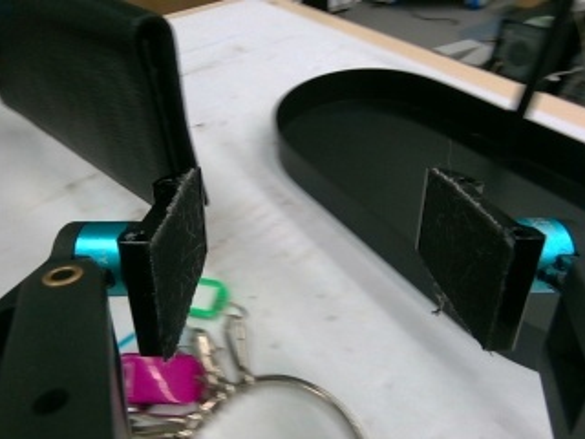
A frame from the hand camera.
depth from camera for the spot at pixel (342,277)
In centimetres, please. About 22.9 centimetres.
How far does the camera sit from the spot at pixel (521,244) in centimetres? About 7.5 centimetres.
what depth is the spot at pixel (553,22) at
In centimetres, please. About 23.2 centimetres.
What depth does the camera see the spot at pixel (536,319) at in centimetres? About 20.5 centimetres.
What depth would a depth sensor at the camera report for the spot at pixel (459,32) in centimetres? About 220.3 centimetres.
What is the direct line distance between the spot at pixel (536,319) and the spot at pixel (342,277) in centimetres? About 10.0 centimetres.
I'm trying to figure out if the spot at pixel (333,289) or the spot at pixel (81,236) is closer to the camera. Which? The spot at pixel (81,236).
